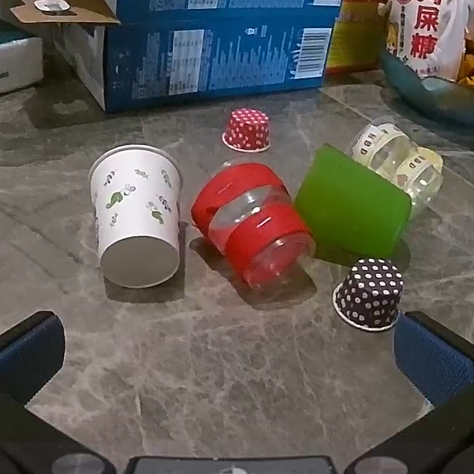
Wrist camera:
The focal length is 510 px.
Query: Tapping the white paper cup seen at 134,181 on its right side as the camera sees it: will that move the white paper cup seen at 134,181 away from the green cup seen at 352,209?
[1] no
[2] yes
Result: 2
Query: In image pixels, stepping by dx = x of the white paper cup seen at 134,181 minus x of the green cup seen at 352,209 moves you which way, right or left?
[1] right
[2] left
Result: 2
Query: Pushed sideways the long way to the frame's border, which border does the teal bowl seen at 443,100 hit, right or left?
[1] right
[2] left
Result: 2
